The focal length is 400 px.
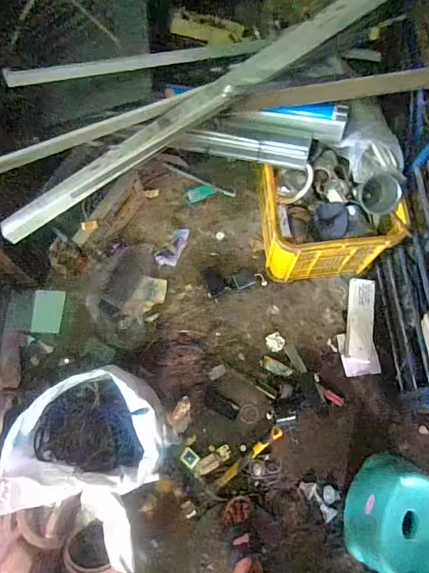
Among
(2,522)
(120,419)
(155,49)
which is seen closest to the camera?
(120,419)

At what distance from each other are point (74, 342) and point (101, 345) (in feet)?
0.465

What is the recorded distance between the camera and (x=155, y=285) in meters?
1.313

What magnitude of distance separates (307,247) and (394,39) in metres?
0.612

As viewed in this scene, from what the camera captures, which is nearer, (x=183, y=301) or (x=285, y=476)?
(x=285, y=476)

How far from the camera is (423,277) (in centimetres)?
108.3

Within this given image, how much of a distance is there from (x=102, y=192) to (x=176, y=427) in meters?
0.704

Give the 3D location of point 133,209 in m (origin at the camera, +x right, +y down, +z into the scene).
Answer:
(-0.260, -0.244, 1.286)

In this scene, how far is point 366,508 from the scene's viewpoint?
106.9 centimetres

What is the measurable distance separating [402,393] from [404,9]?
1.062 metres

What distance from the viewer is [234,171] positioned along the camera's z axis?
1.430 metres

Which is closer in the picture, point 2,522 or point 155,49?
point 2,522

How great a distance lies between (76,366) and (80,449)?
33.6 cm

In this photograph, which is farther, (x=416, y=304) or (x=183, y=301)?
(x=183, y=301)

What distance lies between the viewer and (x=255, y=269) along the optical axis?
4.404 ft

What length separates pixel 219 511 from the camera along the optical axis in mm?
1138

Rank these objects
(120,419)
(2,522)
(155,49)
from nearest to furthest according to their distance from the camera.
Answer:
1. (120,419)
2. (2,522)
3. (155,49)

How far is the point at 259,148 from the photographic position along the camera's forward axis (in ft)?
3.511

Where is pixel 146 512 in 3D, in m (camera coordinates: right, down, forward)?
(-0.193, 0.638, 1.140)

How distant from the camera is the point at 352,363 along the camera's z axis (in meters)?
1.251

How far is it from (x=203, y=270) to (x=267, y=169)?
15.65 inches

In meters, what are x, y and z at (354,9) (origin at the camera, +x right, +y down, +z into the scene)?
(0.340, -0.669, 0.977)

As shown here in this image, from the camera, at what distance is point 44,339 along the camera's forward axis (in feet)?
4.199
